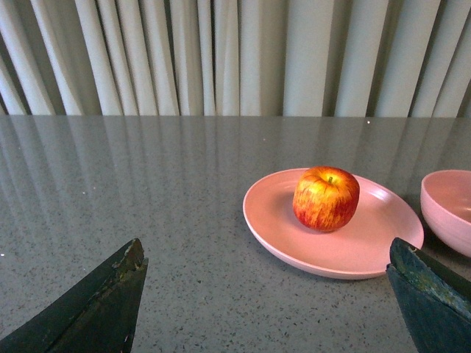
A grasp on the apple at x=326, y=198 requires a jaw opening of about 2.6 inches.
